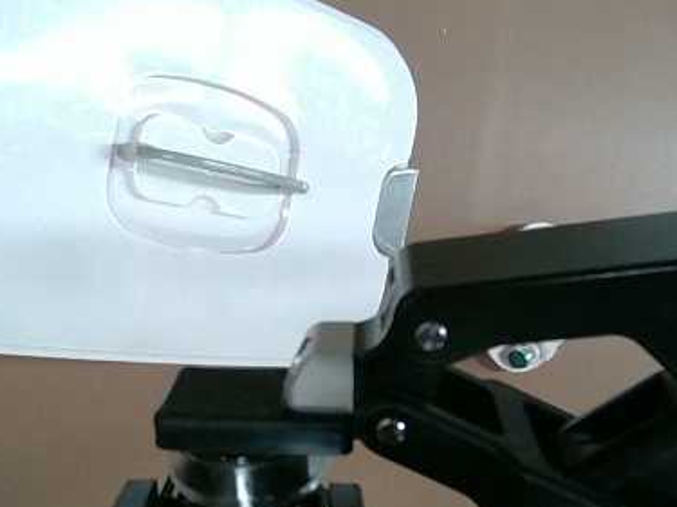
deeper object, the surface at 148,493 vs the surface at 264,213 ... surface at 264,213
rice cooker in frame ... No.
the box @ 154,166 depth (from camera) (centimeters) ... 40.3
